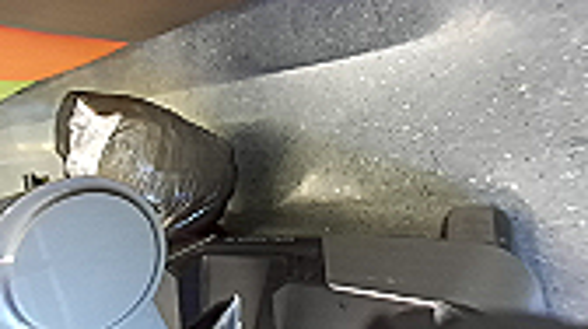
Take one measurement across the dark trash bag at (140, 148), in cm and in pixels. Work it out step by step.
Physical size ≈ 31.5 cm
Opposite edges: (68, 95), (222, 209)
Size in the image = sqrt((222 - 68)^2 + (209 - 95)^2) = 192 px
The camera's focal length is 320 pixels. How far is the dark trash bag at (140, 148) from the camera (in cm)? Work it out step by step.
Depth = focal length * physical size / size in the image = 320 * 31.5 / 192 = 52.5 cm
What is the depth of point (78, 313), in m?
0.228
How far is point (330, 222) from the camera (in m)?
0.612
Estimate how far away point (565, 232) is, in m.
0.411
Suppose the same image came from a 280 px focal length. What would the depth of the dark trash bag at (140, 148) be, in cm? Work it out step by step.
Depth = focal length * physical size / size in the image = 280 * 31.5 / 192 = 45.9 cm
